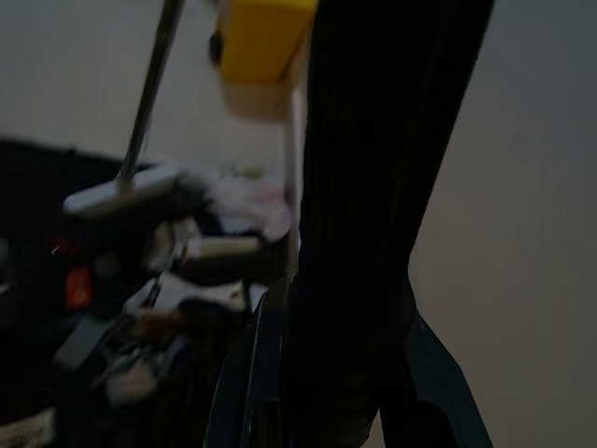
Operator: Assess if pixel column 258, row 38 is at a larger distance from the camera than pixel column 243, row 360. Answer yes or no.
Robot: Yes
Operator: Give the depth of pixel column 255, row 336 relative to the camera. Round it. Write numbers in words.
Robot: Seven centimetres
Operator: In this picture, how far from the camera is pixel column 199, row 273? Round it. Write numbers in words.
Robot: Seventy-five centimetres
